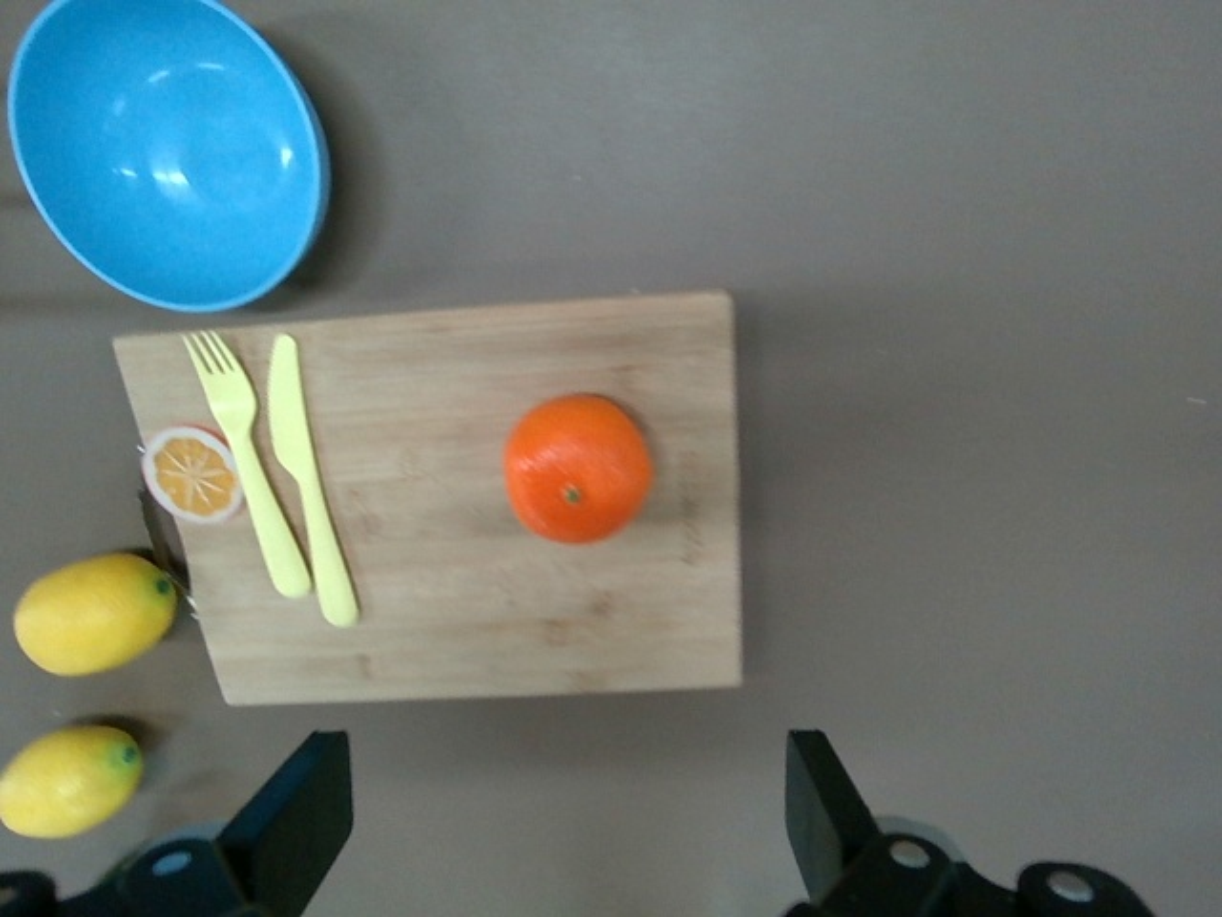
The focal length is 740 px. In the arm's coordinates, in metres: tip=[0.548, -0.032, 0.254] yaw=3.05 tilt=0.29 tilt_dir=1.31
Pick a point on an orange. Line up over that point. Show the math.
Orange: at (579, 467)
Spot straight below the gripper: (616, 435)
Offset right in the image ≈ -0.017 m
Offset up in the image ≈ -0.012 m
Image right, in the arm's axes = (cos(yaw), sin(yaw)) = (cos(3.05), sin(3.05)) = (-0.996, 0.091)
Image up, in the arm's axes = (-sin(yaw), cos(yaw)) = (-0.091, -0.996)
Move = offset right × image right + offset up × image up = -0.017 × (-0.996, 0.091) + (-0.012) × (-0.091, -0.996) = (0.018, 0.010) m
New position = tip + move = (0.548, -0.032) + (0.018, 0.010) = (0.566, -0.022) m
Length of the move = √(0.018² + 0.010²) = 0.021 m
Lined up before the move (within 0.02 m)? 0.021 ≥ 0.02, so no
